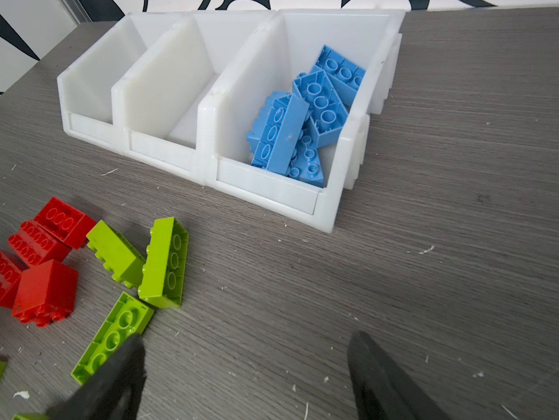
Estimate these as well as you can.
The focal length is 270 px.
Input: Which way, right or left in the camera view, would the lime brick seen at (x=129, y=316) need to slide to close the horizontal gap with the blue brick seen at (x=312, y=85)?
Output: right
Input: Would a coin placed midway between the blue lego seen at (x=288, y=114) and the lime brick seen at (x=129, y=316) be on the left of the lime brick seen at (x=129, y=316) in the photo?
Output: no
